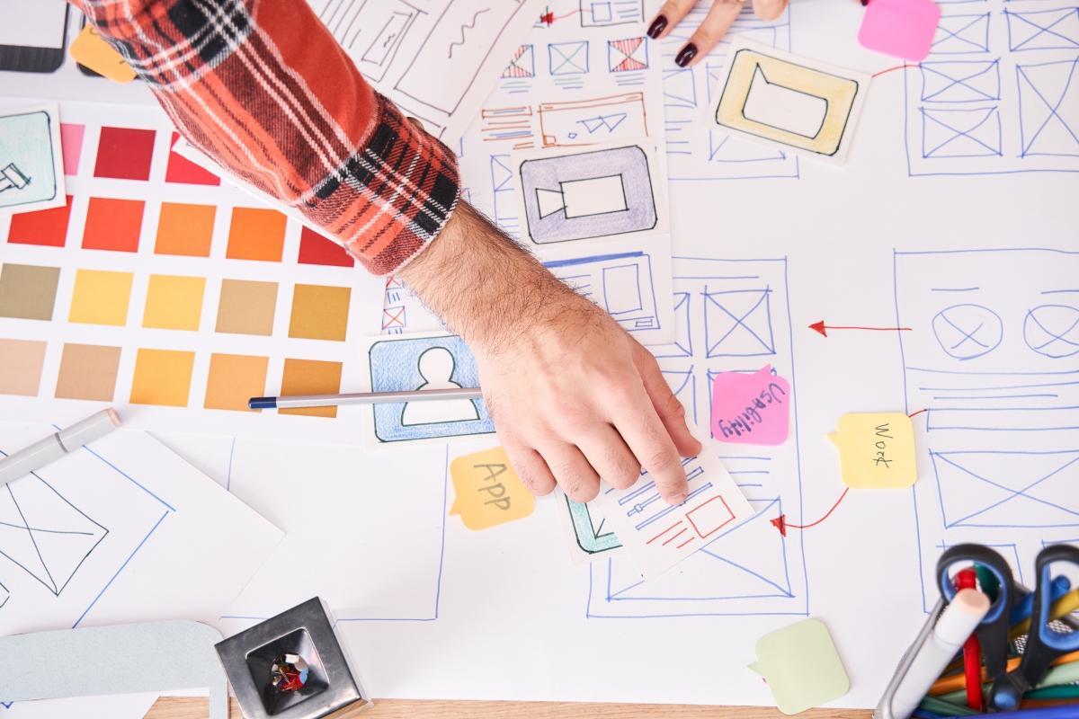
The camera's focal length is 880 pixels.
wondering how long the card with play button sketch located at [788, 102] is
(in cm)
Answer:
10.1
Before I do anything, I need to know how wide the yellow speech bubble note located at [487, 491] is. (in cm)
Answer:
5.8
is the wireframe sketch paper located at [670, 523] thinner than 4 centimetres across
(yes/no)
Answer:
no
